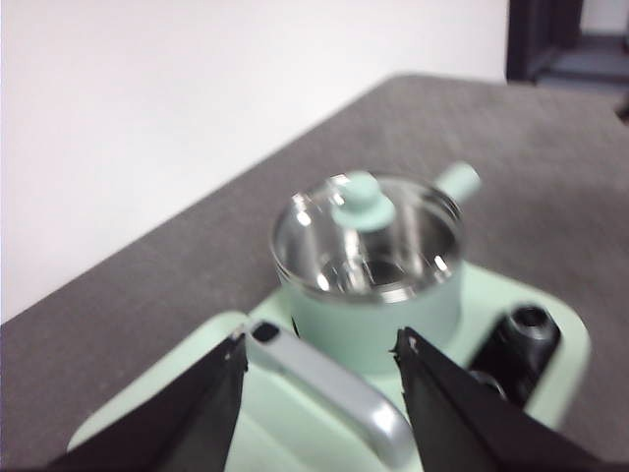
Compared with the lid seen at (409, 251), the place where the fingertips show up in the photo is lower.
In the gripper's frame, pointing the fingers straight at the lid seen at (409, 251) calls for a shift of 8.2 centimeters to the right and 9.1 centimeters down.
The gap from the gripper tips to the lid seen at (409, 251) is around 31.2 centimeters.
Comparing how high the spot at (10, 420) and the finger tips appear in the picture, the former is lower.
